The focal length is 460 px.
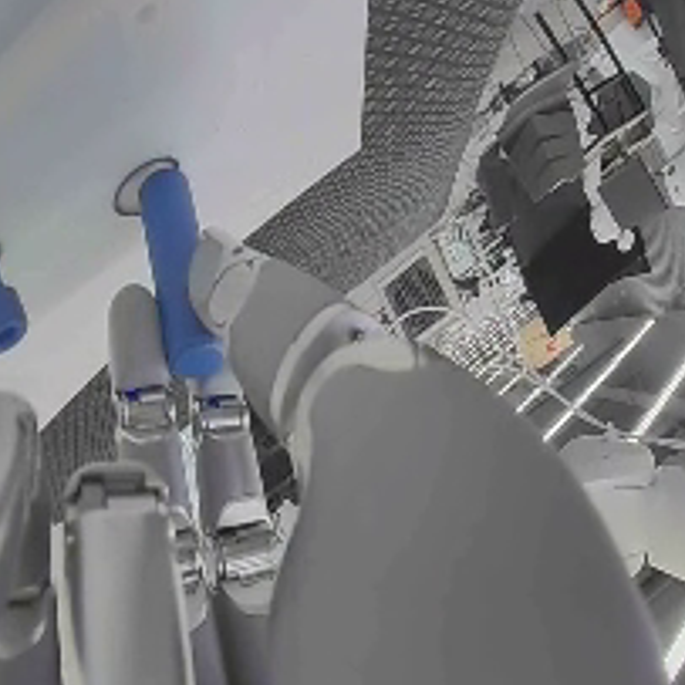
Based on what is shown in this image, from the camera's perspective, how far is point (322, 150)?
19.4 cm

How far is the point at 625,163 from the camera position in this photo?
87.13 inches

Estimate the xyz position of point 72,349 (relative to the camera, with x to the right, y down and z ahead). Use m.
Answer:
(-0.108, -0.001, 0.165)

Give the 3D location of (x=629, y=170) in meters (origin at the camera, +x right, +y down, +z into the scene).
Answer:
(1.567, -0.818, 2.220)

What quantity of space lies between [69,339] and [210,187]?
72 millimetres

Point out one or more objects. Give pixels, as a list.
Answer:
- blue peg (170,268)

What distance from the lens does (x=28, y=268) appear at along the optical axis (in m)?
0.107

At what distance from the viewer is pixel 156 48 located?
0.291 ft

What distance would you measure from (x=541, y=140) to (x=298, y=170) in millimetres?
1761

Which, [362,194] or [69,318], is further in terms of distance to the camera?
[362,194]

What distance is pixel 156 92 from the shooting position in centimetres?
9.9

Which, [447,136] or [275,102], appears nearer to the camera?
[275,102]

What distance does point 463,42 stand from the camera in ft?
0.640

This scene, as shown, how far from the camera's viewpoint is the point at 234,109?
127 mm

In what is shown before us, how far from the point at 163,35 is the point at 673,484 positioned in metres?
0.491

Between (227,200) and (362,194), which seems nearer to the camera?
(227,200)

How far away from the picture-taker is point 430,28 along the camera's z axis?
170mm

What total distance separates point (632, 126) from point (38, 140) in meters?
2.667
